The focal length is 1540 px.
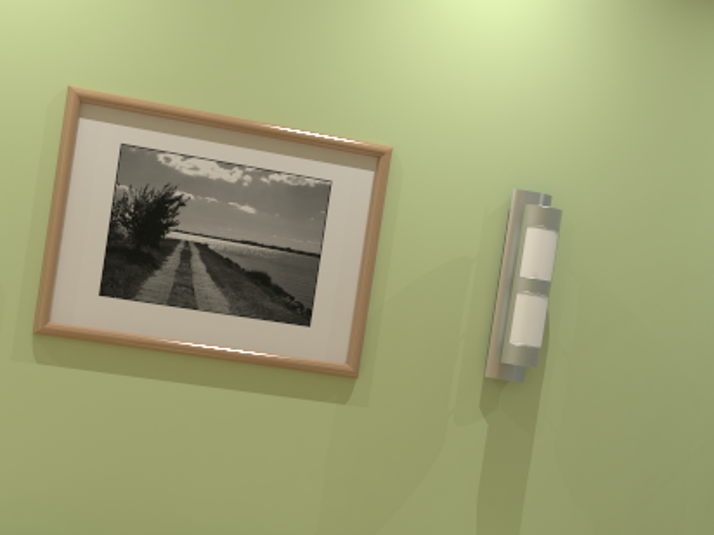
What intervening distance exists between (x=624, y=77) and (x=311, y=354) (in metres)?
1.34

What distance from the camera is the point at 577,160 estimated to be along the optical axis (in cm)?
492

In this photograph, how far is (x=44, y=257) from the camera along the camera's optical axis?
13.9 feet

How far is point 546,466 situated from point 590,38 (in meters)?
1.33

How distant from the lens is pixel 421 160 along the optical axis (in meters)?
4.70

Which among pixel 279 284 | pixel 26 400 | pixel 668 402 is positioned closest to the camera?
pixel 26 400

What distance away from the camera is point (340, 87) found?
4590mm

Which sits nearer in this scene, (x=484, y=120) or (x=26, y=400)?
(x=26, y=400)

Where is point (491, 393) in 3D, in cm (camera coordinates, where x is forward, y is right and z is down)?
(481, 41, 39)

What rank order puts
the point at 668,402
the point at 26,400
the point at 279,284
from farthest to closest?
the point at 668,402 → the point at 279,284 → the point at 26,400

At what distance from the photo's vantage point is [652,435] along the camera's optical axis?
16.6ft

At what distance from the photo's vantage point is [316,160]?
180 inches

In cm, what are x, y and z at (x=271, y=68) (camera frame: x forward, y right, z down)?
(450, -25, -58)

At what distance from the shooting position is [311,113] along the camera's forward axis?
455 cm

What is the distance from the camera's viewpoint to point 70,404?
4.27 meters

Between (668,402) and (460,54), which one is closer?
(460,54)

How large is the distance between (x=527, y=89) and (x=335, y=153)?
66 centimetres

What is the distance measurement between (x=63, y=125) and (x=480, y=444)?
162 cm

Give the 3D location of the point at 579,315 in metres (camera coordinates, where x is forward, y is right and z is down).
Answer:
(4.93, 0.69, 0.15)

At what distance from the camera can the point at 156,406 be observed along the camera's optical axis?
14.4 feet

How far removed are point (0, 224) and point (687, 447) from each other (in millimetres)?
2339

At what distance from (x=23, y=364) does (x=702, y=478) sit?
227 cm

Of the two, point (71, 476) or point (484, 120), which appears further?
point (484, 120)
